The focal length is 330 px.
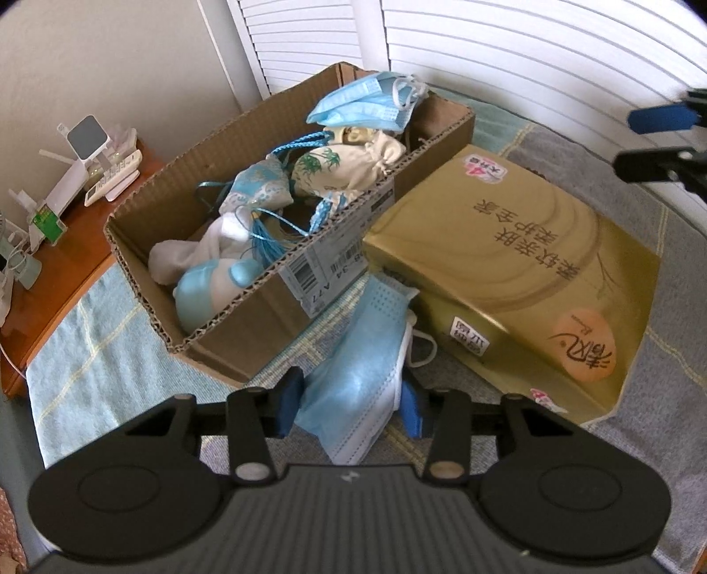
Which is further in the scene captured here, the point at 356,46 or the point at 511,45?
the point at 356,46

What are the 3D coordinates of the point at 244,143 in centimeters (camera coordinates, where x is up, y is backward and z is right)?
(11.7, -22.3, -8.1)

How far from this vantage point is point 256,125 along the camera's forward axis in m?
0.221

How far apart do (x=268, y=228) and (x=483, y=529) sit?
17.9cm

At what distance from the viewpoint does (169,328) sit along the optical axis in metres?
0.131

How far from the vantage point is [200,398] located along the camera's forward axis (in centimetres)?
18.2

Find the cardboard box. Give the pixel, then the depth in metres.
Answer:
(248, 335), 0.150 metres

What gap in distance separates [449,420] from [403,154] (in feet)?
0.578

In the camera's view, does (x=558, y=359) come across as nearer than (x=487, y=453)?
Yes

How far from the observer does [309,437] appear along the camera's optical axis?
162mm

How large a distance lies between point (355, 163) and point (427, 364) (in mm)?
141

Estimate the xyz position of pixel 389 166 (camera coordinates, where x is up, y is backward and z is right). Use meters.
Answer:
(0.087, -0.207, 0.026)

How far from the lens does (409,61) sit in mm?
340

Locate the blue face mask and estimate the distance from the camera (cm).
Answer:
(363, 353), 13.7 cm

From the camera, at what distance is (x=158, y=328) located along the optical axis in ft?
0.407

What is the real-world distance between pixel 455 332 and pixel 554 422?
7.3 cm

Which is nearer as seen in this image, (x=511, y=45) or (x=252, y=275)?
(x=252, y=275)

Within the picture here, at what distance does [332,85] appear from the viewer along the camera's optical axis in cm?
24.0

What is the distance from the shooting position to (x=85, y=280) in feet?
1.142
